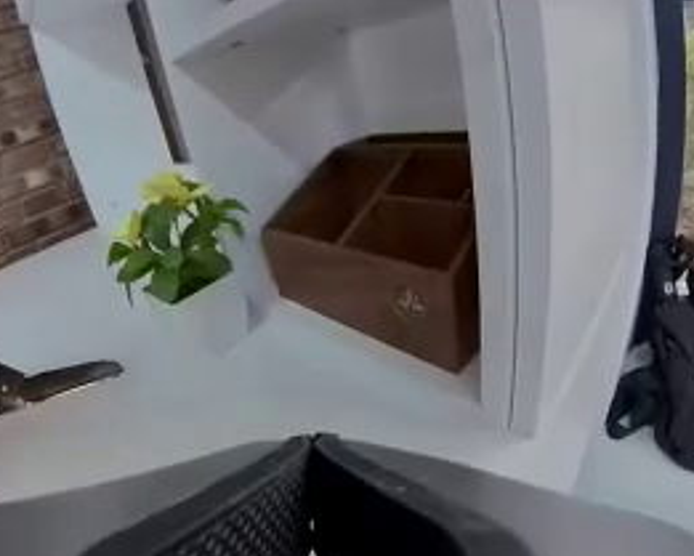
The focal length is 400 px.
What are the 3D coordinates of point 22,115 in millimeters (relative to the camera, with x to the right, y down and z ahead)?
(-789, -381, 754)

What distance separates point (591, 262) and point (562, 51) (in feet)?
0.44

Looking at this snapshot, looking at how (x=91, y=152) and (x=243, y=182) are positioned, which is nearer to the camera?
(x=243, y=182)

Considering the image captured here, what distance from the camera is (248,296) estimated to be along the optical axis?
366 mm

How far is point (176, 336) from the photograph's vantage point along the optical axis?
0.32m

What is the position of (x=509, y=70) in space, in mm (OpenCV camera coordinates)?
(60, -74, 129)

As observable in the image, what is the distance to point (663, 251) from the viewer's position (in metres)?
0.55

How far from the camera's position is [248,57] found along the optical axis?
325 millimetres

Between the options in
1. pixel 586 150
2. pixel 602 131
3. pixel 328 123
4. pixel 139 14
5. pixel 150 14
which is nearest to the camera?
pixel 586 150

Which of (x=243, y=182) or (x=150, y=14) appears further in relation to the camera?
(x=243, y=182)

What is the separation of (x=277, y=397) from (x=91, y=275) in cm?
45.7

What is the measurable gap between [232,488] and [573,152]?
0.578 ft

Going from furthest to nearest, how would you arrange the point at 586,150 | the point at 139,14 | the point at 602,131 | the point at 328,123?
the point at 139,14
the point at 328,123
the point at 602,131
the point at 586,150

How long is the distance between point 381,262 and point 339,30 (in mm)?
271

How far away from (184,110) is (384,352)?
25.3cm

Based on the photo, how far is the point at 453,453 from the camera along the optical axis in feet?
0.68

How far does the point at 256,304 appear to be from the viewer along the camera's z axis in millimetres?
372

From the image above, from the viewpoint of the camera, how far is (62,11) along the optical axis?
63.0 centimetres

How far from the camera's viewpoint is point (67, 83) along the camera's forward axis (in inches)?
27.90

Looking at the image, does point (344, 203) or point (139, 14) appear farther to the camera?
point (139, 14)

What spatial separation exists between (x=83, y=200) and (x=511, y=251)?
42.77 inches

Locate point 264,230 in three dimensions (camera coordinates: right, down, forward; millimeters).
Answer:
(-71, -41, 337)

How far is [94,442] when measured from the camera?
0.25 metres
